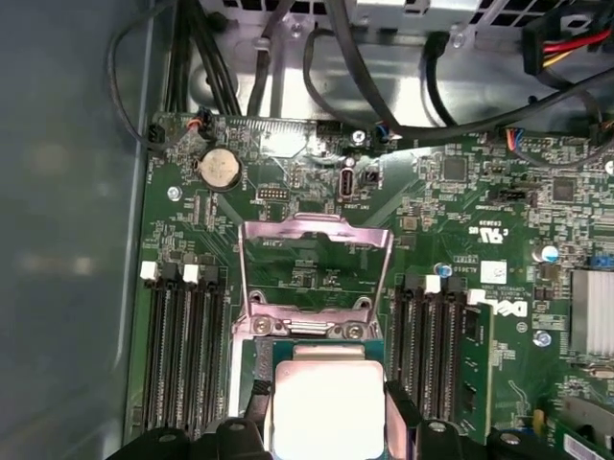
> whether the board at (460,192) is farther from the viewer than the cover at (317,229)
Yes.
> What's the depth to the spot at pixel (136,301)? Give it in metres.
0.193 metres.
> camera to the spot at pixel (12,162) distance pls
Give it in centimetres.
11.1 centimetres.
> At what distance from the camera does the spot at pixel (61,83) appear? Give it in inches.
5.2 inches.
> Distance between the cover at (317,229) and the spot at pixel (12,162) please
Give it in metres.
0.100 metres.
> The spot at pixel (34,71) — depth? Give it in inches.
4.6 inches.
